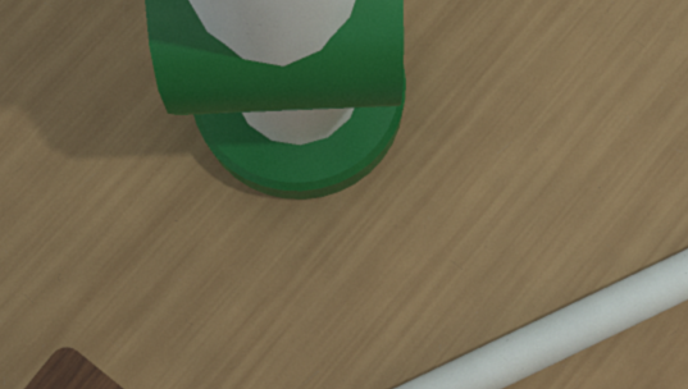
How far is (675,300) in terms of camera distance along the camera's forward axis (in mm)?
503

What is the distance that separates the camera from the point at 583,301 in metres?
0.51

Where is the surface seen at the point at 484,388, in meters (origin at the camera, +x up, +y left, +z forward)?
(-0.105, -0.076, 0.494)

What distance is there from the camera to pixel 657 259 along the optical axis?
1.734 ft

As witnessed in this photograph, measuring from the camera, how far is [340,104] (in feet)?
1.29

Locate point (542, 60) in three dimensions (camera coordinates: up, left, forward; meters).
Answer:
(0.081, -0.120, 0.551)

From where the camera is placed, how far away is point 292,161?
1.659 feet

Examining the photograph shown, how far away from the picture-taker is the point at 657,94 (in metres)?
0.55

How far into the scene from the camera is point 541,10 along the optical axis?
1.828ft

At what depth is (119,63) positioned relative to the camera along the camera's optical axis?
1.818 feet

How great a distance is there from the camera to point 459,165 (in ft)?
1.77
